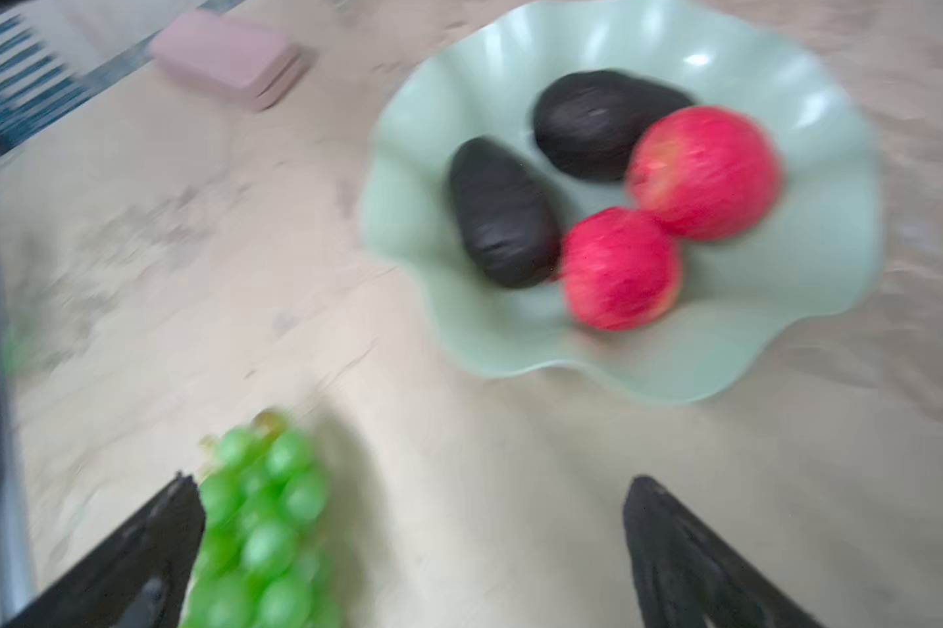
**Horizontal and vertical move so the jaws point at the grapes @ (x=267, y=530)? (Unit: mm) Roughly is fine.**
left by 54 mm / down by 76 mm

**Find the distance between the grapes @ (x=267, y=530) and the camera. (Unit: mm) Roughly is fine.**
168 mm

